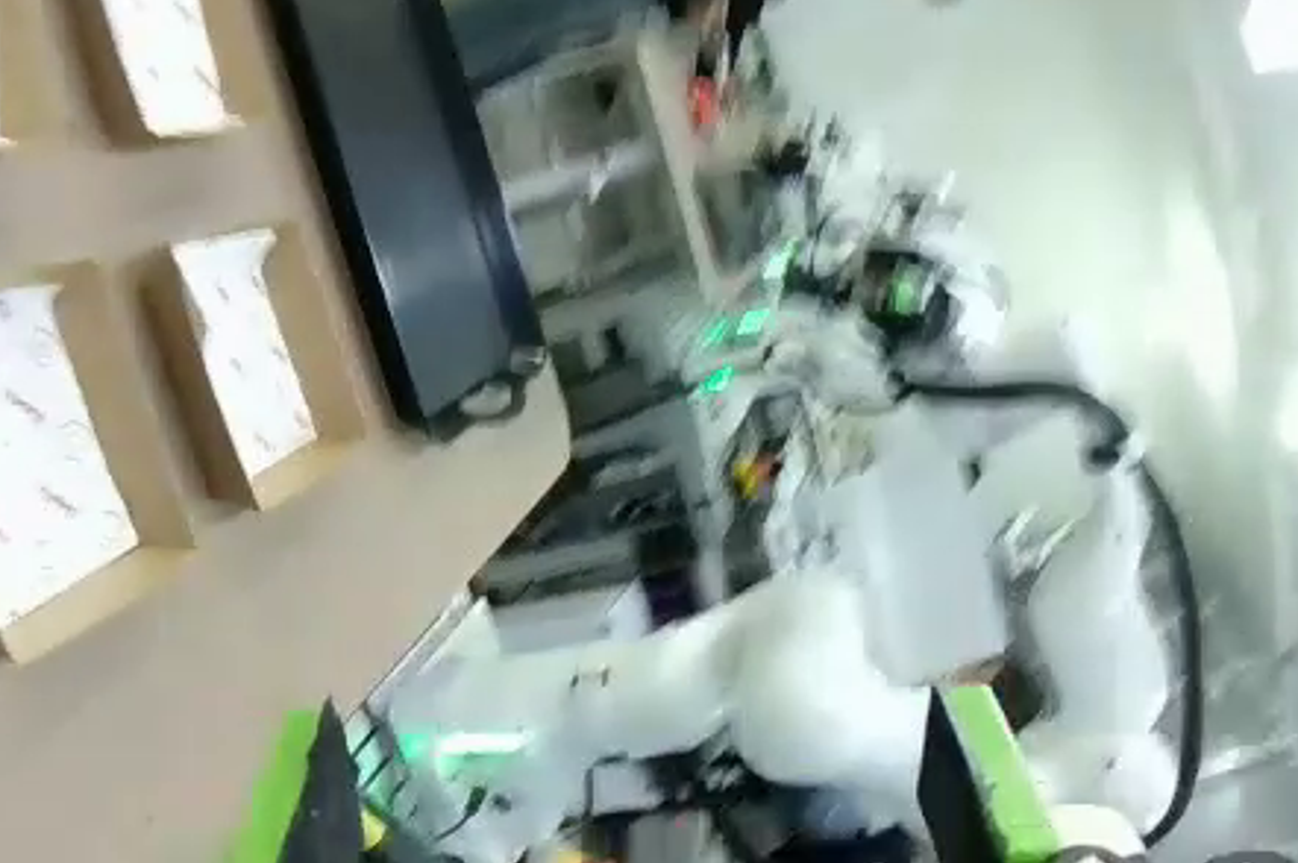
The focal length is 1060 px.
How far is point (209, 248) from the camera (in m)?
0.552
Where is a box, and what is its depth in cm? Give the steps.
Location: (254, 350)
Opposite edges: (215, 239), (301, 492)
Apparent span = sqrt((301 - 215)^2 + (492 - 239)^2) = 267 px
Actual span: about 15.1 cm
Depth = focal length * actual span / apparent span = 1060 * 15.1 / 267 = 59.9 cm
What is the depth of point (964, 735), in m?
0.119
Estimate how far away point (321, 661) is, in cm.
57.7
